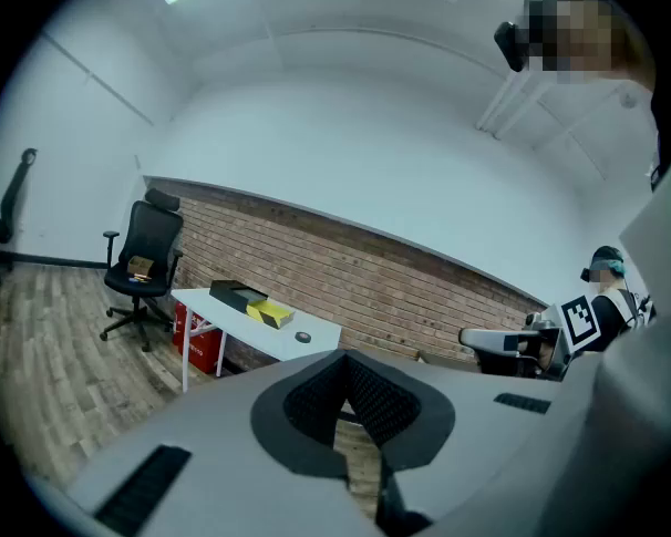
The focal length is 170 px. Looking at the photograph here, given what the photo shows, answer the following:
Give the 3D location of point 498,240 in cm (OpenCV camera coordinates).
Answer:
(117.7, -20.4, 89.8)

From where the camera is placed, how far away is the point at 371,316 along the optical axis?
1.10 m

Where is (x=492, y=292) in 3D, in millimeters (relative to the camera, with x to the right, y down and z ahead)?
(1235, 193, 1010)

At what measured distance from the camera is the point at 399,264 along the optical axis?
1103 mm

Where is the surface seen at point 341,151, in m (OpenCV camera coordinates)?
(0.036, -0.835, 1.046)

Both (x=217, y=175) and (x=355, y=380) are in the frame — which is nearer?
(x=355, y=380)

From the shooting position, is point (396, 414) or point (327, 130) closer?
point (396, 414)

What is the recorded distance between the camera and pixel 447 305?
3.438 feet

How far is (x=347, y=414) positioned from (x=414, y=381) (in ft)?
4.81

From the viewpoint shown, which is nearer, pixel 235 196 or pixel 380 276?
pixel 380 276

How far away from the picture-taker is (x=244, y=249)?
4.013 ft

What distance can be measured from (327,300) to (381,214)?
0.67m

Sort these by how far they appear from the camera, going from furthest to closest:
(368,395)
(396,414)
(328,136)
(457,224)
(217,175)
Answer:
(217,175) > (328,136) > (457,224) > (368,395) > (396,414)

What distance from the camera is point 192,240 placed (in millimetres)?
1292

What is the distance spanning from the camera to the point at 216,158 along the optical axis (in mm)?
1168

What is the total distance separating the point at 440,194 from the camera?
3.154ft

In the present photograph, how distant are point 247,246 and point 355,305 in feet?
3.06

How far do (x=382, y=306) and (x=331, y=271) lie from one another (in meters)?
0.42

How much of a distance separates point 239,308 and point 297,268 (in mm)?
503

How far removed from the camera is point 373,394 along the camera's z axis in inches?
2.93

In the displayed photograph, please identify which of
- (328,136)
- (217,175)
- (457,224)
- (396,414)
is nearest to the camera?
(396,414)

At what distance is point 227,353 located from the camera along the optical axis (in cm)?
119.9

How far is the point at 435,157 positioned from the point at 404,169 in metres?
0.29
